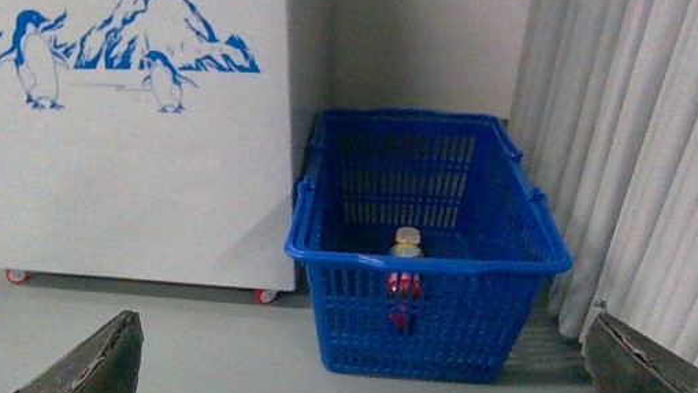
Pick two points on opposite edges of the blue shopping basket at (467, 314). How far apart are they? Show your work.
Real size ≈ 33.1 cm
Opposite edges: (290, 234), (569, 256)
Size in the image = √((569 − 290)² + (256 − 234)²) = 280 px
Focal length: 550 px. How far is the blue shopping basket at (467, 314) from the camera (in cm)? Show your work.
Distance from the camera = focal length × real size / size in the image = 550 × 33.1 / 280 = 65.0 cm
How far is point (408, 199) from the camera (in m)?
1.035
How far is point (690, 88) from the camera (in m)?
0.555
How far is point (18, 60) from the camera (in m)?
0.713
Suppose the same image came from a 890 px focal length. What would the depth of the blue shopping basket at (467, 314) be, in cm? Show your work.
Distance from the camera = focal length × real size / size in the image = 890 × 33.1 / 280 = 105.2 cm
